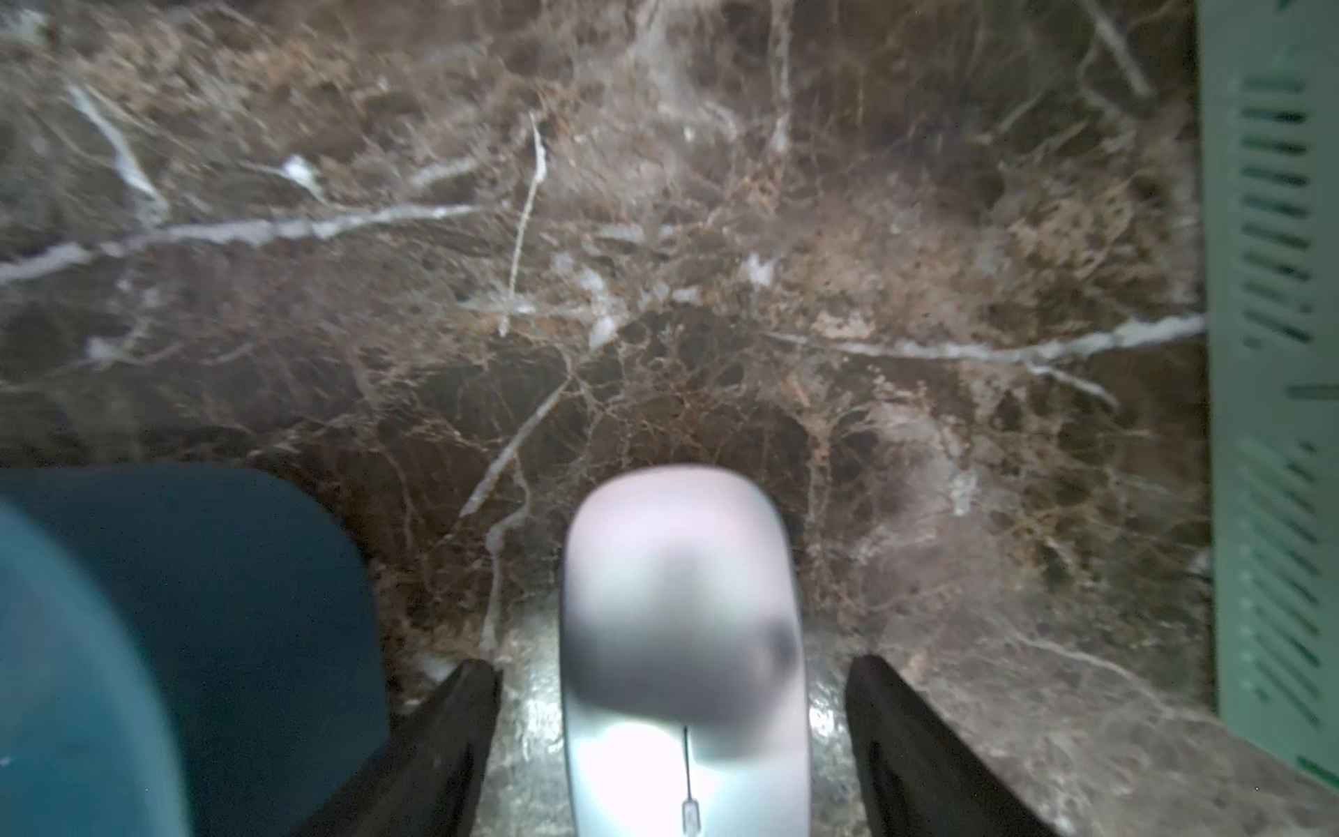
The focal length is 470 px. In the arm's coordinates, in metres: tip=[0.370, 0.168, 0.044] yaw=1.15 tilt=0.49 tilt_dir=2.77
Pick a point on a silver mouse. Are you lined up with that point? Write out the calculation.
Silver mouse: pixel (684, 653)
Going straight down, the gripper lands at: (668, 666)
Offset right in the image ≈ 0.003 m
Offset up in the image ≈ 0.003 m
Image right, in the arm's axes = (cos(yaw), sin(yaw)) = (cos(1.15), sin(1.15)) = (0.408, 0.913)
Image up, in the arm's axes = (-sin(yaw), cos(yaw)) = (-0.913, 0.408)
Move = offset right × image right + offset up × image up = 0.003 × (0.408, 0.913) + 0.003 × (-0.913, 0.408) = (-0.002, 0.004) m
New position = tip + move = (0.370, 0.168) + (-0.002, 0.004) = (0.368, 0.172) m
Length of the move = √((-0.002)² + 0.004²) = 0.004 m
Lined up (within 0.02 m)? 0.004 < 0.02, so yes
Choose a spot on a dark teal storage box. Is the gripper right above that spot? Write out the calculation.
Dark teal storage box: pixel (182, 616)
Going straight down, the gripper lands at: (668, 666)
Offset right in the image ≈ -0.073 m
Offset up in the image ≈ 0.022 m
Image right, in the arm's axes = (cos(yaw), sin(yaw)) = (cos(1.15), sin(1.15)) = (0.408, 0.913)
Image up, in the arm's axes = (-sin(yaw), cos(yaw)) = (-0.913, 0.408)
Move = offset right × image right + offset up × image up = -0.073 × (0.408, 0.913) + 0.022 × (-0.913, 0.408) = (-0.050, -0.058) m
New position = tip + move = (0.370, 0.168) + (-0.050, -0.058) = (0.320, 0.110) m
Length of the move = √((-0.050)² + (-0.058)²) = 0.077 m
Lined up (within 0.02 m)? 0.077 ≥ 0.02, so no
